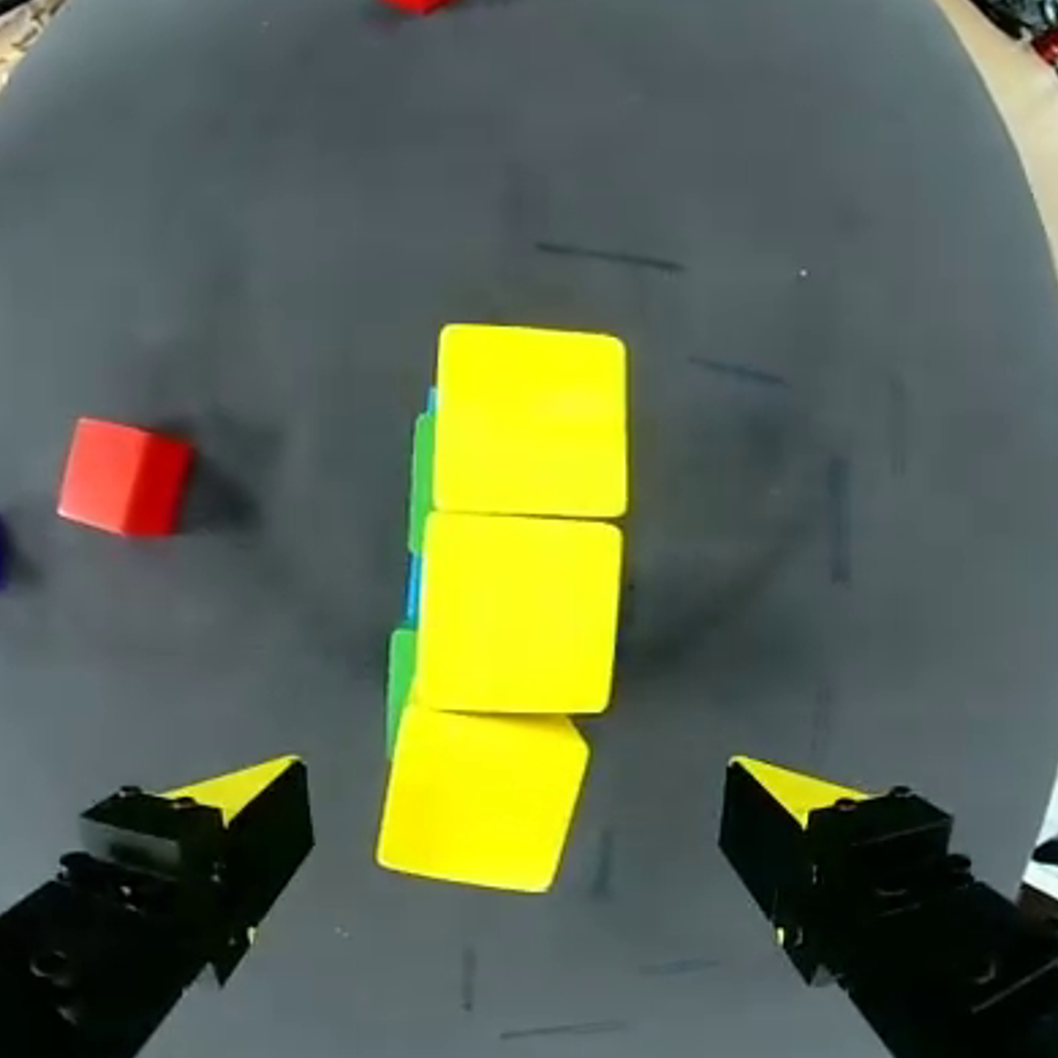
Counting the red cube at pixel 123,482 and the yellow cube at pixel 529,401, how many lie further left in the image than the yellow cube at pixel 529,401: none or one? Answer in JSON.
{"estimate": "one"}
If the yellow cube at pixel 529,401 stays put and the red cube at pixel 123,482 is nudged so they touch, which way is the red cube at pixel 123,482 nudged, left or right, as the camera sees it? Answer in JSON.
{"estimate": "right"}
